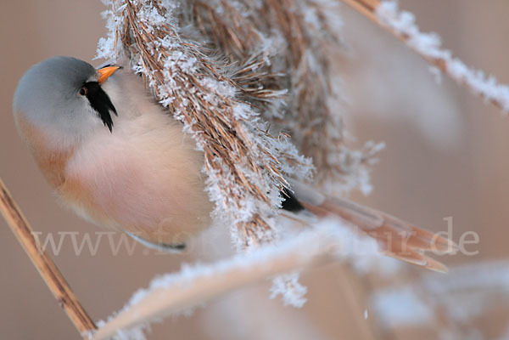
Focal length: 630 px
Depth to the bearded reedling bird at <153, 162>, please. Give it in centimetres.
About 19.1 cm.
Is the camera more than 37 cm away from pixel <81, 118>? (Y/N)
N.
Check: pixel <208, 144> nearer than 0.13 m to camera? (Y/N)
N.
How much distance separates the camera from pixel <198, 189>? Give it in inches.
About 7.8 in.
